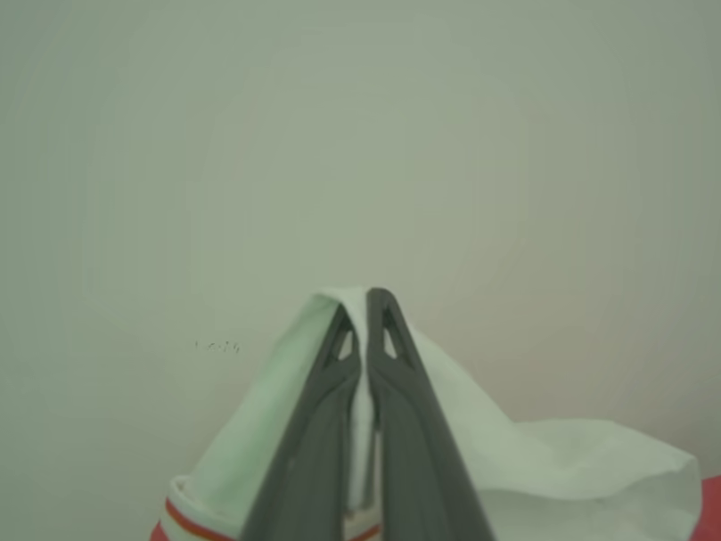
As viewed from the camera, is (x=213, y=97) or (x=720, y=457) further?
(x=720, y=457)

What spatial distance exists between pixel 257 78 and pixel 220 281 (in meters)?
0.089

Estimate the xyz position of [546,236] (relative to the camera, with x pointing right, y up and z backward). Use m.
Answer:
(0.105, 0.019, -0.248)

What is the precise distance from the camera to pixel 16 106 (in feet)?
0.520

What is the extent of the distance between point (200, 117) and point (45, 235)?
7.7 centimetres

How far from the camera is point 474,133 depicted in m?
0.223

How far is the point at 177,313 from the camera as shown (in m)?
0.190

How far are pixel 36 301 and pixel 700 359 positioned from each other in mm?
402

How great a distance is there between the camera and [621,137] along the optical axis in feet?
0.866

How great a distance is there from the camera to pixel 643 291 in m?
0.282

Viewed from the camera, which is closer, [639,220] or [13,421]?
[13,421]

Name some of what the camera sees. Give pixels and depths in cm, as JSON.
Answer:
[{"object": "tabletop", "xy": [55, 132], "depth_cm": 16.4}]

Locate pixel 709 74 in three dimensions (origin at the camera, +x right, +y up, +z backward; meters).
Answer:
(0.251, 0.141, -0.305)

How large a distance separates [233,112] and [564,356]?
0.229 meters

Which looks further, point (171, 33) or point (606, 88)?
point (606, 88)

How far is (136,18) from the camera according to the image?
169 mm

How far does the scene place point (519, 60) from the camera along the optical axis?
228 mm

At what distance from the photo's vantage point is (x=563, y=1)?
24.4 cm
